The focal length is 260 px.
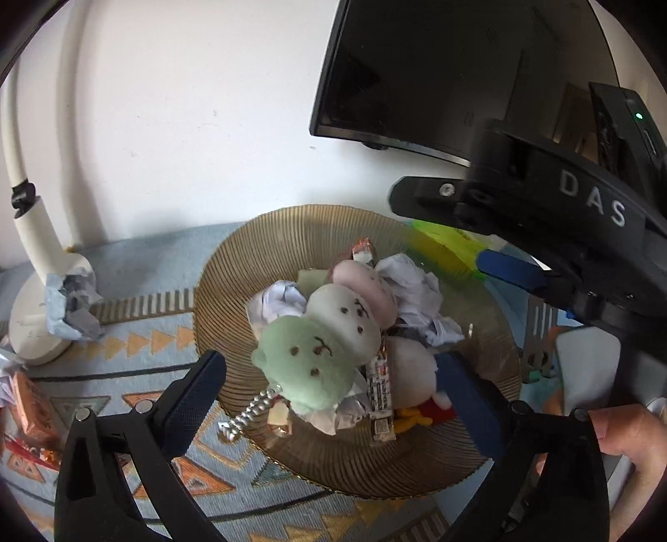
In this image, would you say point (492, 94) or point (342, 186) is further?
point (342, 186)

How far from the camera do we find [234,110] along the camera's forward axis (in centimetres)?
22.7

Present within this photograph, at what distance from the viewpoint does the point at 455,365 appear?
93 millimetres

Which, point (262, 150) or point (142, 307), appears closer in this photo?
point (142, 307)

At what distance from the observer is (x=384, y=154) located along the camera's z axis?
1.119 feet

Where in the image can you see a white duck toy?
(412, 370)

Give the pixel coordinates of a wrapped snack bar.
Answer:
(382,387)

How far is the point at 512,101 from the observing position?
7.93 inches

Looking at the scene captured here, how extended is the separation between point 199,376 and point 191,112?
273 mm

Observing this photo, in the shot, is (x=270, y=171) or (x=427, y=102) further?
(x=270, y=171)

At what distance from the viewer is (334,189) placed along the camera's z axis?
0.35 meters

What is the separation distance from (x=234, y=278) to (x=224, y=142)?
0.565 feet

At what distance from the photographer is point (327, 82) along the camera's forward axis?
0.521 ft

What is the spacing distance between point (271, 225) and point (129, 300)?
176 mm

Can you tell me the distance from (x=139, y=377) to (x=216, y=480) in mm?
111

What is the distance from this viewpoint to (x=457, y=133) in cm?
22.3

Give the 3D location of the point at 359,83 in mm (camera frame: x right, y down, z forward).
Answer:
(23, -161, 165)

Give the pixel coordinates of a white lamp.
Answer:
[43, 239]

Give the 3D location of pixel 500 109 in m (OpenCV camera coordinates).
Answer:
(0.207, -0.206, 0.209)

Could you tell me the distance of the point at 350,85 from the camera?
0.17m
